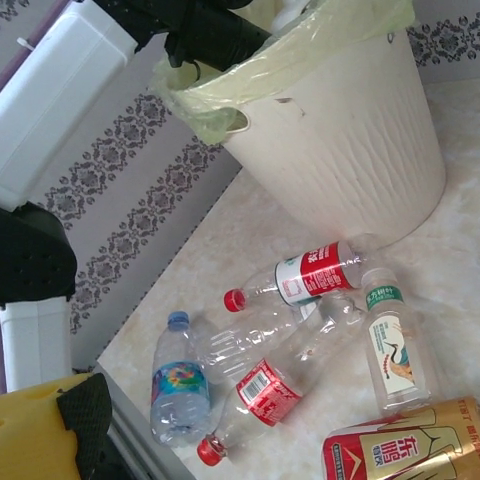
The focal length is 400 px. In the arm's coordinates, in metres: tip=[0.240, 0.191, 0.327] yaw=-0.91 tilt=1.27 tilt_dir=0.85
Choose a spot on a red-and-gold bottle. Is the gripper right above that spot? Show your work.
Red-and-gold bottle: pixel (409, 451)
Spot straight below the gripper: below the image
Offset right in the image: about -0.050 m
Offset up in the image: about 0.054 m
Image right, in the arm's axes = (cos(yaw), sin(yaw)) = (cos(-0.91), sin(-0.91)) = (0.614, -0.790)
Image up, in the arm's axes = (-sin(yaw), cos(yaw)) = (0.790, 0.614)
Move = offset right * image right + offset up * image up = -0.050 * (0.614, -0.790) + 0.054 * (0.790, 0.614) = (0.012, 0.073) m
Target = tip + move = (0.240, 0.191) + (0.012, 0.073) = (0.252, 0.264) m
Length of the move = sqrt(0.012^2 + 0.073^2) = 0.074 m
Lined up (within 0.02 m)? 0.074 >= 0.02, so no
